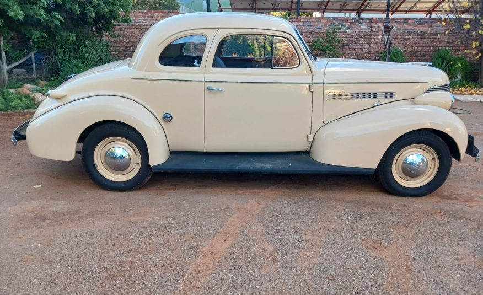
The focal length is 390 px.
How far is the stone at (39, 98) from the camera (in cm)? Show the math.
Opposite edges: (30, 96), (46, 96)
Actual span ≈ 35.6 cm
Span in pixels = 46 − 30 = 16 px
Depth = focal length × actual span ÷ span in pixels = 390 × 35.6 ÷ 16 = 867.8 cm
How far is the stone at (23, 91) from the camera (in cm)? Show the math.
Opposite edges: (17, 89), (31, 92)
Actual span ≈ 34.5 cm
Span in pixels = √((31 − 17)² + (92 − 89)²) = 14 px
Depth = focal length × actual span ÷ span in pixels = 390 × 34.5 ÷ 14 = 961.1 cm
